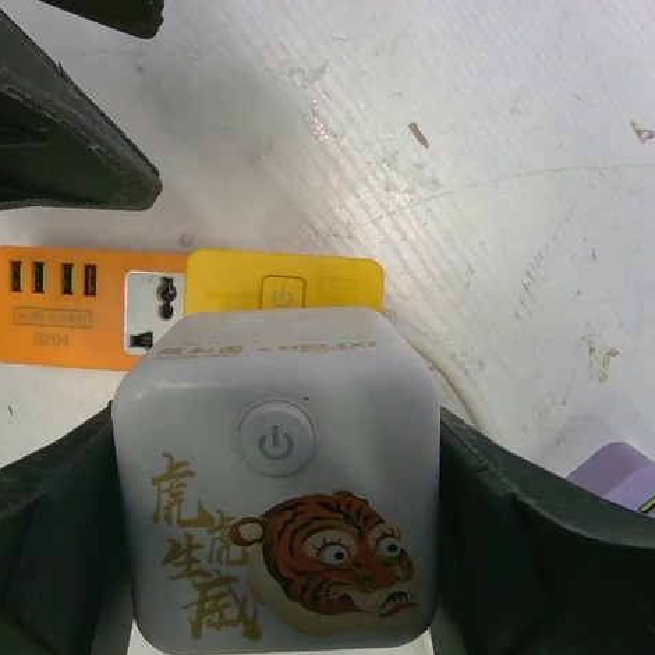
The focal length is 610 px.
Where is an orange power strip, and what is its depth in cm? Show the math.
Location: (82, 305)
Edges: (79, 366), (85, 249)
Size in the image = sqrt((85 - 79)^2 + (366 - 249)^2) = 117 px
Real size: about 4.8 cm
Distance from the camera = focal length * real size / size in the image = 610 * 4.8 / 117 = 25.0 cm
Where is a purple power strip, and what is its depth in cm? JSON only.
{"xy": [616, 474], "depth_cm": 24.2}
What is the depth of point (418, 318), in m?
0.265
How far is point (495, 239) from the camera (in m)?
0.259
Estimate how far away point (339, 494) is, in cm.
10.2
